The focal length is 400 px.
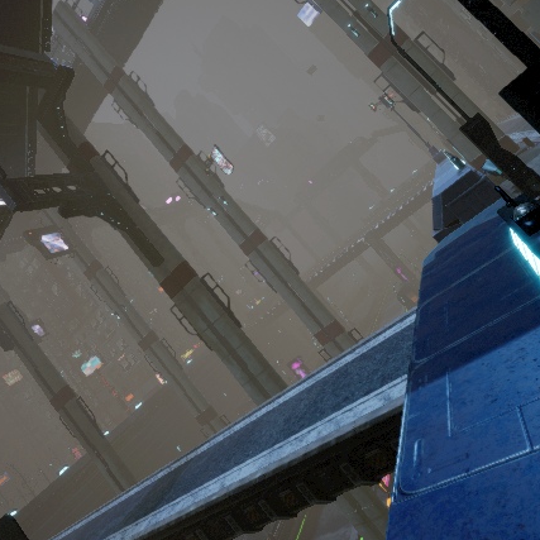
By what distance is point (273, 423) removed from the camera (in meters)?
11.8

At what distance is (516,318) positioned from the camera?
2.44 metres

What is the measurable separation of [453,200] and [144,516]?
13262mm

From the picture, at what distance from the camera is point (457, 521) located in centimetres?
148

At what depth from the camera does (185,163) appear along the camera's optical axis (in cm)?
3184

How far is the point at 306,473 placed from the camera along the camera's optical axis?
9.98m

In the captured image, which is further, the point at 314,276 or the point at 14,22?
the point at 314,276

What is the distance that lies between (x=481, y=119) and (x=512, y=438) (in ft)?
38.9

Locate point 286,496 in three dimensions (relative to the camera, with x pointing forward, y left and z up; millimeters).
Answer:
(10179, -342, -5509)

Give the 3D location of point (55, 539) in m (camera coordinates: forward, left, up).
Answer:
(21.32, 11.74, -14.61)

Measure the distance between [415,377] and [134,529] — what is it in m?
13.1

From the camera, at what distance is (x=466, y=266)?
399 centimetres

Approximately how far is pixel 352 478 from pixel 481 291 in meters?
7.46

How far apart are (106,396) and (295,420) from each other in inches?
2799

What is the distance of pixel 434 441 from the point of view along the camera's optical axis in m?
1.96

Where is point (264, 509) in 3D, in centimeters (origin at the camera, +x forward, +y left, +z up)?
(1038, 18, -596)

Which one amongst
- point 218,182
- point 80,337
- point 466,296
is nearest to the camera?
point 466,296

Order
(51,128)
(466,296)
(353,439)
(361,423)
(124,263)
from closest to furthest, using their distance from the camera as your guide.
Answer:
(466,296) < (361,423) < (353,439) < (51,128) < (124,263)

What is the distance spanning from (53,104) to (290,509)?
73.3 feet

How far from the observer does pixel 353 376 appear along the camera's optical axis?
10.5m

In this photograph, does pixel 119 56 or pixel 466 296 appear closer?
pixel 466 296

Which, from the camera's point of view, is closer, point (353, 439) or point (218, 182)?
point (353, 439)

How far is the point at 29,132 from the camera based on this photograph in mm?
21729
